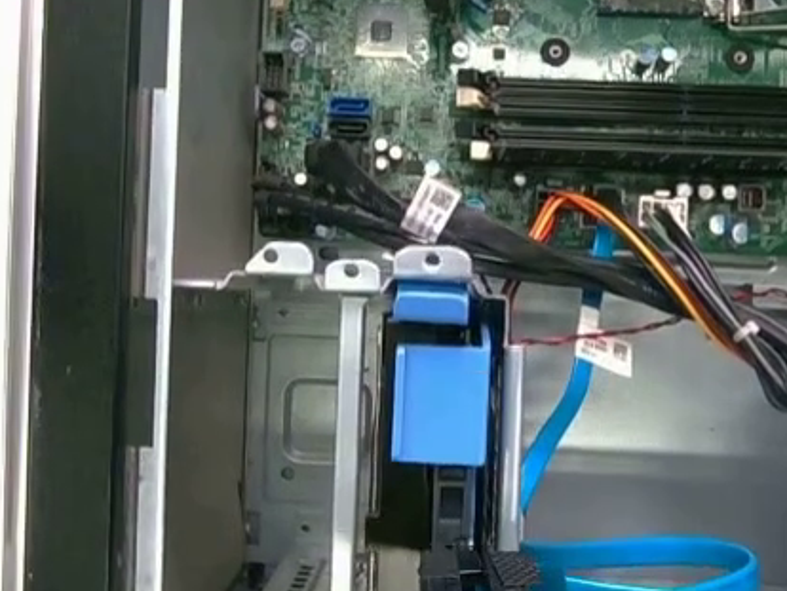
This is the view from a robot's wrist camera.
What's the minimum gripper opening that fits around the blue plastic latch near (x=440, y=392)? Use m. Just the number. 0.021
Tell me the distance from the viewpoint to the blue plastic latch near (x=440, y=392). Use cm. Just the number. 16.8
